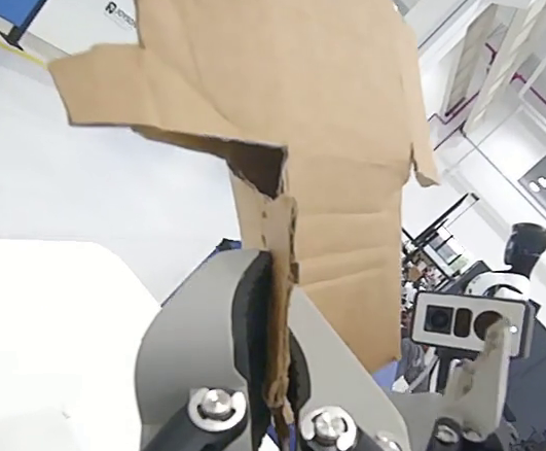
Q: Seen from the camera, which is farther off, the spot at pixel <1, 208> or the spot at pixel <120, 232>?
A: spot at pixel <120, 232>
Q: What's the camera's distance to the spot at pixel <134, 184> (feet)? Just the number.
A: 10.6
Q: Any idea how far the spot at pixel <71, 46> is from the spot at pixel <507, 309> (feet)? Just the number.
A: 13.7
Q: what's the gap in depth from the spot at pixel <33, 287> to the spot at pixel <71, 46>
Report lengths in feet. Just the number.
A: 10.8
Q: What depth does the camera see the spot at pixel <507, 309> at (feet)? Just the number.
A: 0.9
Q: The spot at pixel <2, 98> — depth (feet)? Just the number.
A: 8.8
